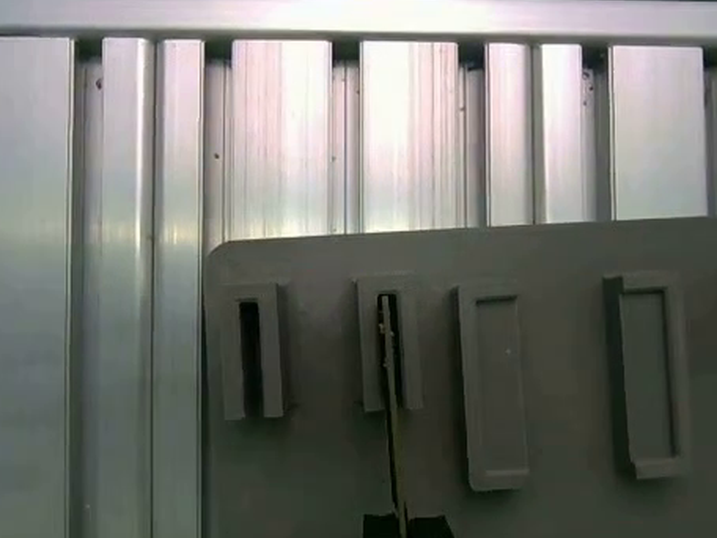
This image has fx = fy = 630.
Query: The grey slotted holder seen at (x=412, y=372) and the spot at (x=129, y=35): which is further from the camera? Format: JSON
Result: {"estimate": "spot at (x=129, y=35)"}
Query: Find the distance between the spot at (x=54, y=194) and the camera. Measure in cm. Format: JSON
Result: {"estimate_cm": 19.3}
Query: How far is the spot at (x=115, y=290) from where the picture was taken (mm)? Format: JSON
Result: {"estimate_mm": 191}
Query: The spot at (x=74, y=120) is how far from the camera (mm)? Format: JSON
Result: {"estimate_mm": 196}
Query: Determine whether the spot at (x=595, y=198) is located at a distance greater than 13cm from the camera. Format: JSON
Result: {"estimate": true}
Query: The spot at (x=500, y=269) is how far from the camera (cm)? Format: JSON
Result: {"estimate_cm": 18.5}
